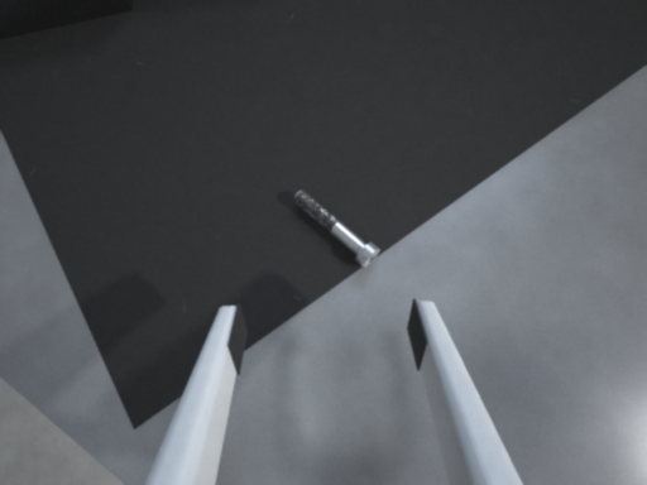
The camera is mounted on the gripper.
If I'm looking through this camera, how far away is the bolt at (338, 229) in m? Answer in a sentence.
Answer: It's 0.176 m away.
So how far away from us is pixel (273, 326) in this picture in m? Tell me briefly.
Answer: Roughly 0.174 m.
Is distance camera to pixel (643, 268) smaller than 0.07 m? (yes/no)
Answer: no
